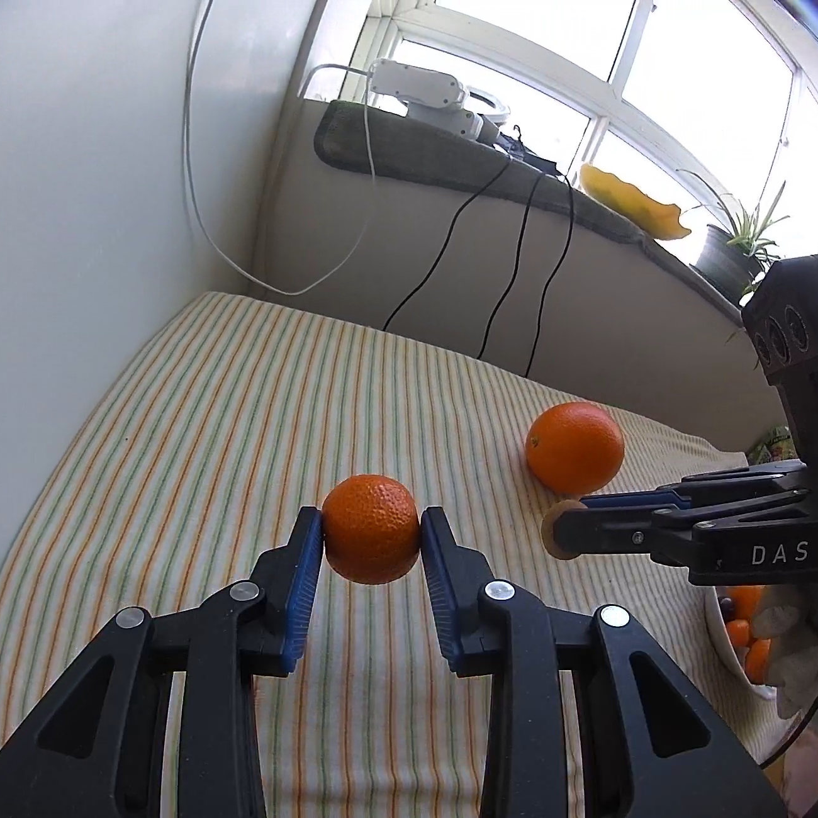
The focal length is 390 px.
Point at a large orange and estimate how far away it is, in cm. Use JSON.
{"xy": [370, 515], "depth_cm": 10.4}
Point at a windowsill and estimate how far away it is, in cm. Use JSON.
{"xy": [409, 151], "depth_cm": 35.4}
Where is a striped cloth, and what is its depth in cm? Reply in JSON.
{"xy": [252, 404], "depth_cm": 22.8}
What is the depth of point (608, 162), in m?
0.881
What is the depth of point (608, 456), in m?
0.221
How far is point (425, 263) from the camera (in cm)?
42.7
